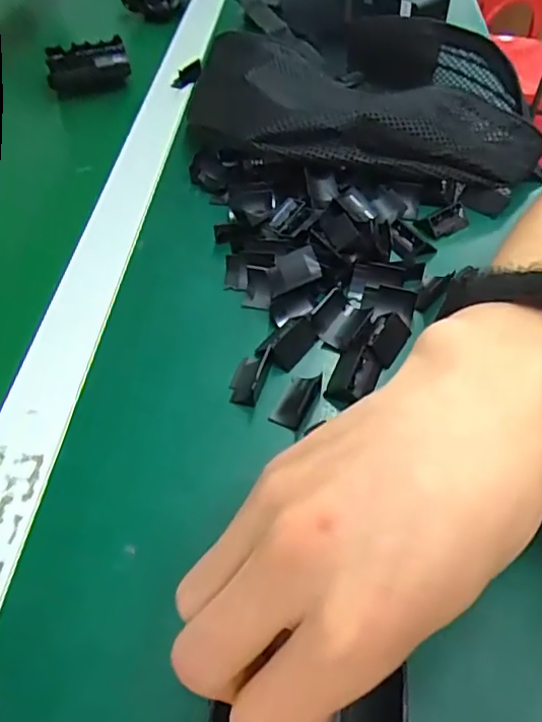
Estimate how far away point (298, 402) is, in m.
0.30
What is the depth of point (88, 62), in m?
0.56
